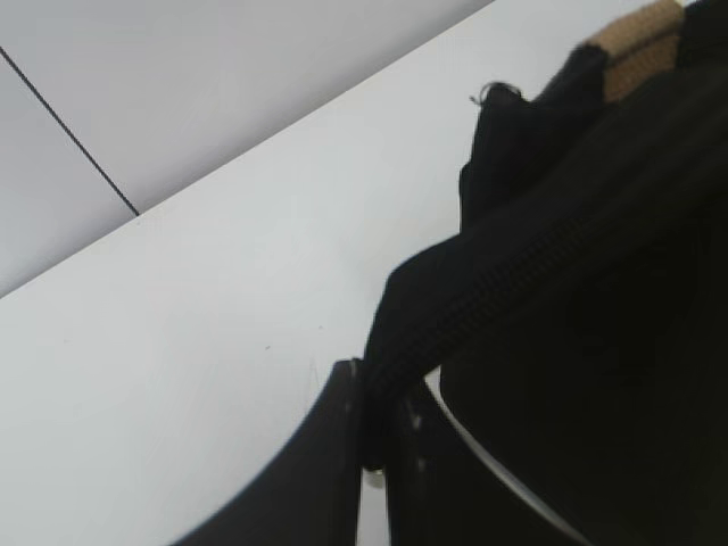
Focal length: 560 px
<question>How far from the camera would you say the spot at (90,88) is, in centimeters?</question>
<answer>approx. 35.8 cm</answer>
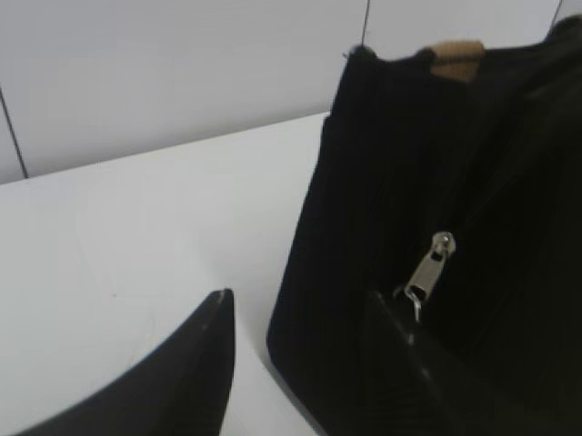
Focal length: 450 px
<question>How far from the camera would you say the spot at (347,251) is, in centimeters?</question>
<answer>approx. 19.4 cm</answer>
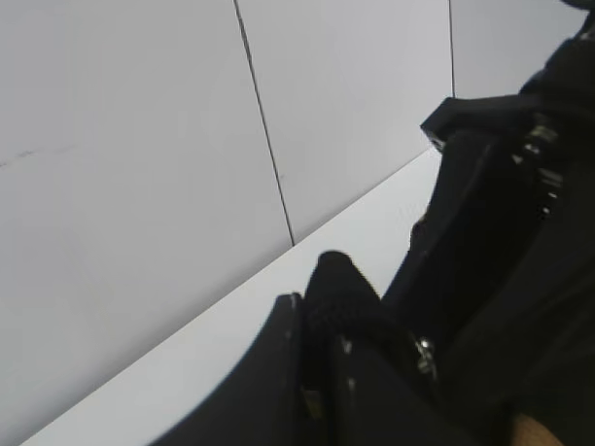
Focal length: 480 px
<question>How far from the camera would you say the spot at (157,399) is, in centimeters?</question>
<answer>approx. 42.8 cm</answer>
